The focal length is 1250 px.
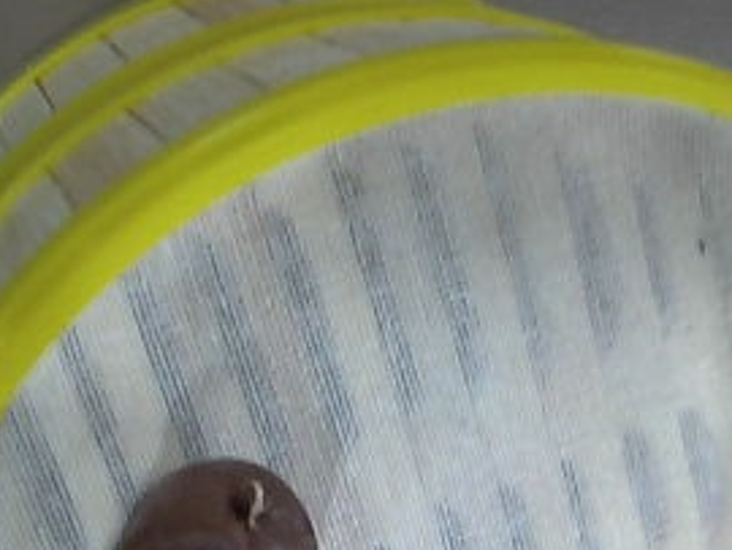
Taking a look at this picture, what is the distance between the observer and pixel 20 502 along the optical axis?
0.728ft

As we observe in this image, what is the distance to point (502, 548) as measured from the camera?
266 millimetres

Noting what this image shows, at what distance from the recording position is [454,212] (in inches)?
9.29

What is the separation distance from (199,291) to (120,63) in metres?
0.06

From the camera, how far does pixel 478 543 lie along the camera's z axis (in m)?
0.26

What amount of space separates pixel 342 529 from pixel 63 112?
0.320 feet

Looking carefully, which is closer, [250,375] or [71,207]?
[71,207]

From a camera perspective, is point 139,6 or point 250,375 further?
point 139,6

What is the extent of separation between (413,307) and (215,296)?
3.9 centimetres

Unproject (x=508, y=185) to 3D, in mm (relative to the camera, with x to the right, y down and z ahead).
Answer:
(26, -17, 237)

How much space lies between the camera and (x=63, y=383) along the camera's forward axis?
217 millimetres

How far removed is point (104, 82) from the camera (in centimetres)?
23.9

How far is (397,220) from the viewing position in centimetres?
23.2

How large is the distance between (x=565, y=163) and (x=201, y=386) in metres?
0.08

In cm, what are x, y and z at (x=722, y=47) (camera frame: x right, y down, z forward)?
(9.4, -6.1, 34.9)

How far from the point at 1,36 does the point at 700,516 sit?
18.4cm

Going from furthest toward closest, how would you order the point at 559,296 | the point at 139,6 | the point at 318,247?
the point at 139,6, the point at 559,296, the point at 318,247

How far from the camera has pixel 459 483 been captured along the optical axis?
25.7 centimetres

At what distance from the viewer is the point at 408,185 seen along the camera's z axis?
230mm

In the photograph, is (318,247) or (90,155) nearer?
(90,155)

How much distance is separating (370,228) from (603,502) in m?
0.08

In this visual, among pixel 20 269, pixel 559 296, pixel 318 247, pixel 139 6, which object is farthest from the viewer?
pixel 139 6

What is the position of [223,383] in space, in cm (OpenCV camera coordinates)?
(-2.6, 2.0, 23.0)
